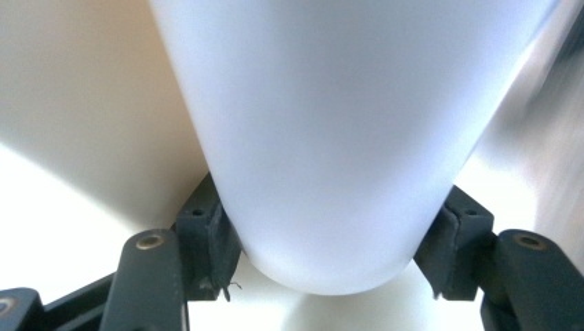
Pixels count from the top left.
Pick the farther one: the point at (400, 211) or the point at (548, 186). Answer: the point at (548, 186)
What distance is there between the point at (561, 98) and the point at (400, 211)? Round it. Say it as you would aloud. Answer: five inches
How far from the point at (232, 210) is the point at (559, 31)? Round it. Say it as you would aloud. Answer: six inches
From where this photo was taken, how far away is the point at (561, 98)? Round it. Say it as you would aloud. Answer: five inches
3.7 inches — is the point at (358, 217) closer than that to the camera? Answer: yes
Can you tell how far the point at (232, 210) is from the camera? Round it. Say it as you would aloud. Answer: three inches
dist the point at (510, 177) to the point at (358, 217)? Round it. Say it as you would aloud. Answer: five inches
